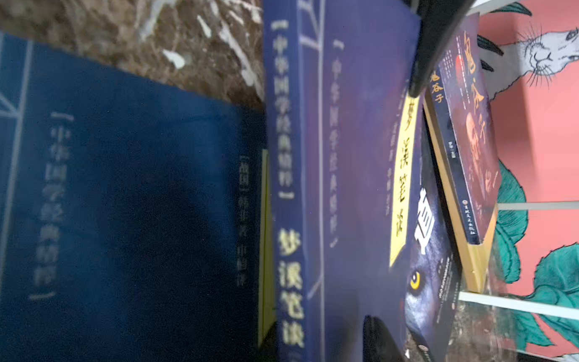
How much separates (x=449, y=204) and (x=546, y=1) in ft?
1.304

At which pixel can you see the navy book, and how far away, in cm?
[341, 130], 6.6 cm

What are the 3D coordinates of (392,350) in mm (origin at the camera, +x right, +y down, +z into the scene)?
(26, 39, 68)

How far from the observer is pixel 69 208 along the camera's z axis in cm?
9.1

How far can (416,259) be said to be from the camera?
24.0cm

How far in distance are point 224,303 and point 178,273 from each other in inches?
0.88

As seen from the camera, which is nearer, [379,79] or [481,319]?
[379,79]

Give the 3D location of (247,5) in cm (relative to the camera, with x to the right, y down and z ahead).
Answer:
(-2.1, -8.9, 15.4)

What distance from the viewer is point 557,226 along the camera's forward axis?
510 millimetres

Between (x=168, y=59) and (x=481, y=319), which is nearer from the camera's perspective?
(x=168, y=59)

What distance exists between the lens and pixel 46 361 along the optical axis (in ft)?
0.282

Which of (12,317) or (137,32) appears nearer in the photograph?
(12,317)

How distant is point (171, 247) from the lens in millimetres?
108

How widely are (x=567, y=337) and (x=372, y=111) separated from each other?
863 mm

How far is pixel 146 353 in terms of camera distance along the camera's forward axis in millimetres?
101

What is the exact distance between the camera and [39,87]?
90 mm

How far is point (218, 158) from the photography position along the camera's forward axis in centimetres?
12.1

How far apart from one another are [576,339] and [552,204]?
437mm
